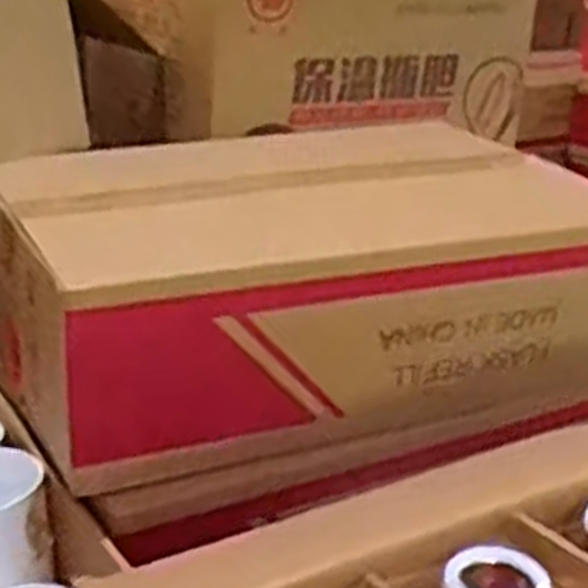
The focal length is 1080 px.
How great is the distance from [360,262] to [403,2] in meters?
0.590

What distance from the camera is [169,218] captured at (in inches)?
47.08

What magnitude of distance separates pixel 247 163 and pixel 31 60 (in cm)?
28.8

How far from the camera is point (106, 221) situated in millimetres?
1137

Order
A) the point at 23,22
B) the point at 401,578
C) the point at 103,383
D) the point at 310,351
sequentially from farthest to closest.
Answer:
the point at 23,22 → the point at 310,351 → the point at 103,383 → the point at 401,578

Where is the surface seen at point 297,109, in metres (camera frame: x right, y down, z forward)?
(0.005, -0.255, 1.500)

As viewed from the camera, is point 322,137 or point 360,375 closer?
point 360,375

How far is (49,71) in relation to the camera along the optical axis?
52.93 inches

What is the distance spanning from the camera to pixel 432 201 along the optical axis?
4.397ft

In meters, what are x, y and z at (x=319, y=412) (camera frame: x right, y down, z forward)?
(0.025, 0.119, 1.088)

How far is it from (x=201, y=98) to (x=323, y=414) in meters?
0.544

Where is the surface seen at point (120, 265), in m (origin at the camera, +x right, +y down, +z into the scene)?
(-0.183, -0.030, 1.146)

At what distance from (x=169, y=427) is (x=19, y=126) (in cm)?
53.6

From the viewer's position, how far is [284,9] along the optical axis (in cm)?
143.3

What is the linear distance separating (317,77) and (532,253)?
490mm

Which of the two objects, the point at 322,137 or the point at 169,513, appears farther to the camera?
the point at 322,137

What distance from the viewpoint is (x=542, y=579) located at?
1.970ft

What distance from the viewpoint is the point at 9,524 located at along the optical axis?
3.426 feet

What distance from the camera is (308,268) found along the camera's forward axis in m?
1.061

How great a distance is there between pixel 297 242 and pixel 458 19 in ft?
1.716

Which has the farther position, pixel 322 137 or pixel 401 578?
pixel 322 137

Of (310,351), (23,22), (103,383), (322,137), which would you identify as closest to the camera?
(103,383)

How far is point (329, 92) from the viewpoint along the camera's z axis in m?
1.524
